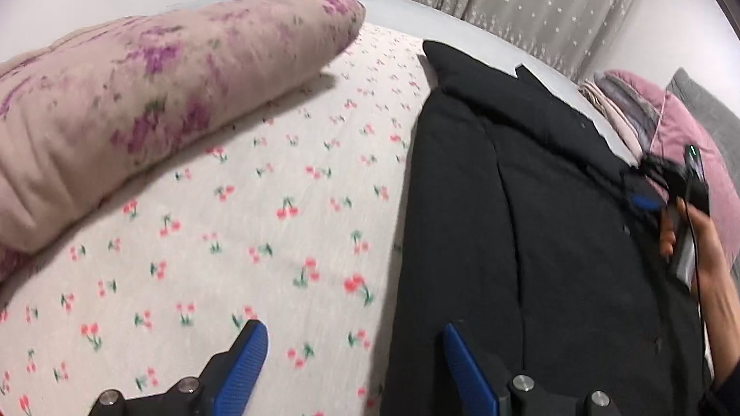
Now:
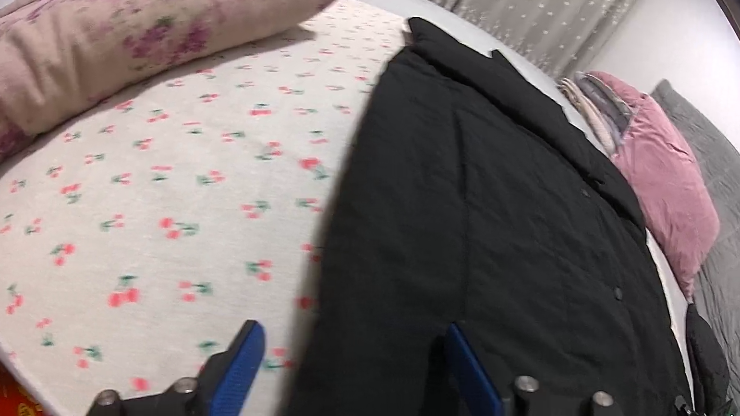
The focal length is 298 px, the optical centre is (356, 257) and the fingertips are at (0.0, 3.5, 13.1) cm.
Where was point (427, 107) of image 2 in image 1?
[471, 174]
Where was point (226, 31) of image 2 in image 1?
[232, 101]
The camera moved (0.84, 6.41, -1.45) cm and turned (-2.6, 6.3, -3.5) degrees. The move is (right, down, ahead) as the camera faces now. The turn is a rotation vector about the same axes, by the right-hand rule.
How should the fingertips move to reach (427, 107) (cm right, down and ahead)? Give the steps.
In image 1: (471, 174)
Lens distortion: too large to triangulate
Depth by eye ≈ 23.5 cm
Right of the camera ≈ 6.3 cm
Down from the camera ≈ -13.4 cm
From the fingertips = (right, down, depth) - fingertips = (6.3, -13.4, 23.5) - (0.0, 3.5, 13.1) = (6.3, -16.9, 10.4) cm
Between the fingers? no
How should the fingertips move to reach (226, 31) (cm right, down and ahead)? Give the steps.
In image 1: (232, 101)
Lens distortion: too large to triangulate
Depth by eye ≈ 17.9 cm
Right of the camera ≈ -10.9 cm
Down from the camera ≈ -19.2 cm
From the fingertips = (right, down, depth) - fingertips = (-10.9, -19.2, 17.9) - (0.0, 3.5, 13.1) = (-10.9, -22.7, 4.8) cm
Between the fingers? no
